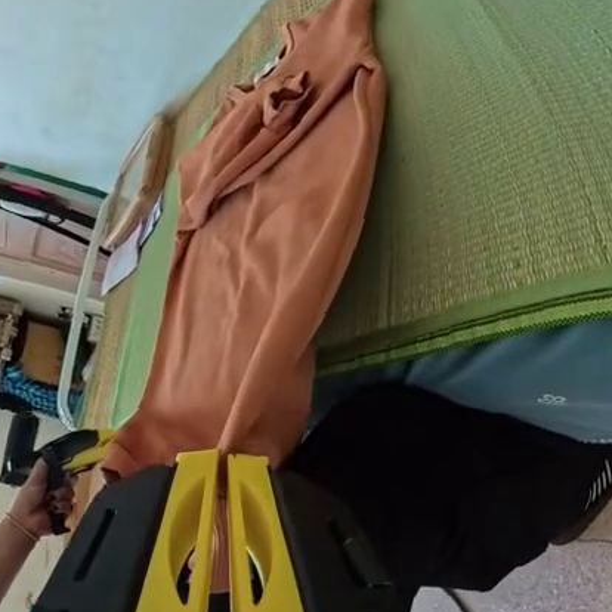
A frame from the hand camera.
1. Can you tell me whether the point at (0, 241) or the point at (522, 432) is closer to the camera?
the point at (522, 432)
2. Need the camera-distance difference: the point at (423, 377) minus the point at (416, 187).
-2.0 inches
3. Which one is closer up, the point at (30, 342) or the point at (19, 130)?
the point at (19, 130)
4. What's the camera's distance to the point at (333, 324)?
14.9 inches
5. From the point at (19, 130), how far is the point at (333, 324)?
55.5 inches
